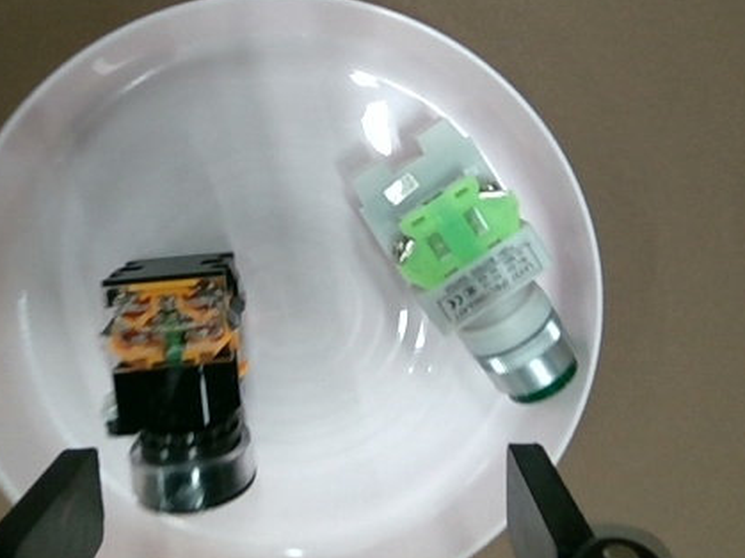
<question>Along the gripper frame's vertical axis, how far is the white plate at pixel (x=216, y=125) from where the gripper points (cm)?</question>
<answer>up by 7.9</answer>
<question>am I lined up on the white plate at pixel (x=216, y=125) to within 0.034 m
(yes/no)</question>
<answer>no</answer>
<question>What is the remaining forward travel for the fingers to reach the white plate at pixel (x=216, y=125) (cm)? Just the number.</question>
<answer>4.4</answer>
